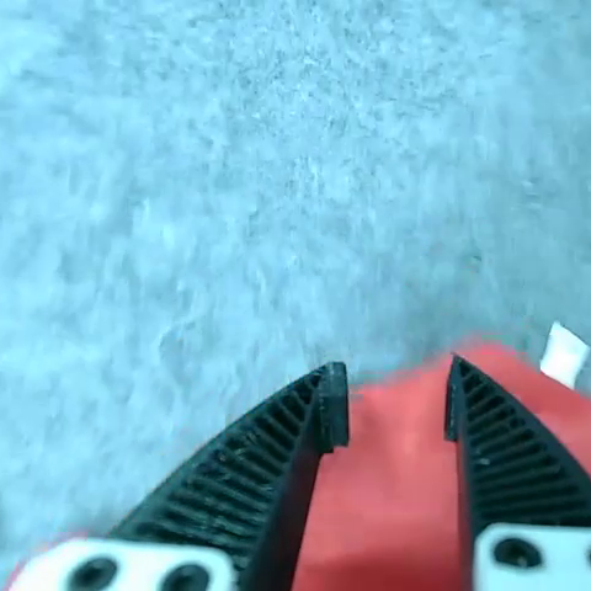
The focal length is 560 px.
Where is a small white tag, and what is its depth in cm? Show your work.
Pixel: (563, 352)
Edge pixels: (553, 379), (573, 333)
Size in the image = sqrt((573 - 553)^2 + (379 - 333)^2) = 50 px
True size ≈ 1.5 cm
Distance from the camera = focal length * true size / size in the image = 560 * 1.5 / 50 = 16.8 cm
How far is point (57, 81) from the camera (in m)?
0.150
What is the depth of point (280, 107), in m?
0.158
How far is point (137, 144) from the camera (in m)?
0.153
